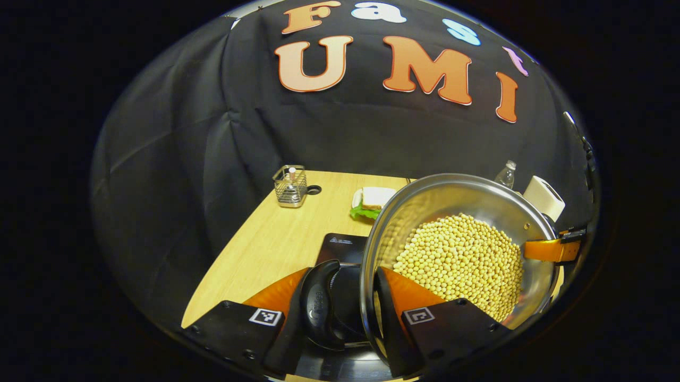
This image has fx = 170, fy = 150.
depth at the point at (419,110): 15.6 in
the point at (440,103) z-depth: 14.3 in
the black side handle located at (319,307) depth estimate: 2.7 in
